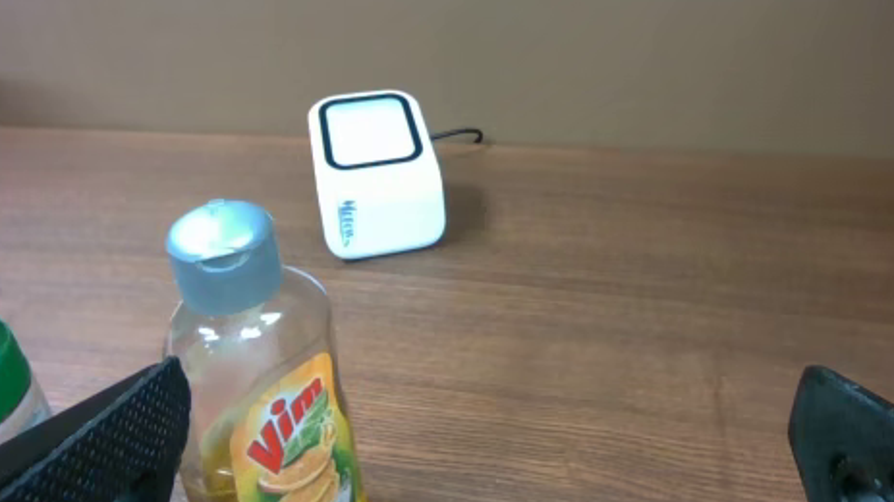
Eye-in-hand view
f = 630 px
1. Can you tell how far the white barcode scanner is from the camera? (in cm) Use a full sentence.
The distance from the camera to the white barcode scanner comes out to 46 centimetres.
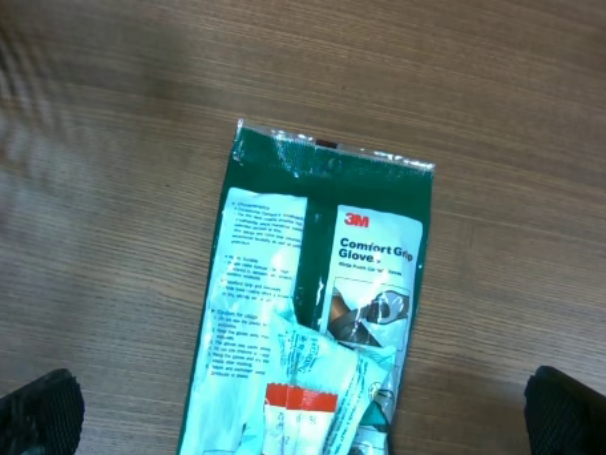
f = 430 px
2. Can you tell how far the green glove package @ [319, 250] is from the camera? (in cm) Use a full sentence.
The distance from the camera to the green glove package comes out to 27 centimetres.
